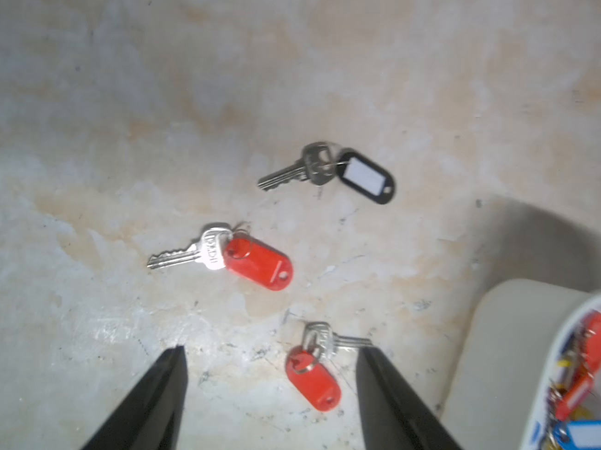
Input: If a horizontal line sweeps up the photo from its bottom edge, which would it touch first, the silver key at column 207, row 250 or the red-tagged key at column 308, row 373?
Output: The red-tagged key
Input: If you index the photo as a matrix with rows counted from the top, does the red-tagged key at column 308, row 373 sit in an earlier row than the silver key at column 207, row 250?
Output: No
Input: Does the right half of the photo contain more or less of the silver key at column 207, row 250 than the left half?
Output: Less
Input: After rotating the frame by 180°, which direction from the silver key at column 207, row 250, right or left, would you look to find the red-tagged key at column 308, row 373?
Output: Left
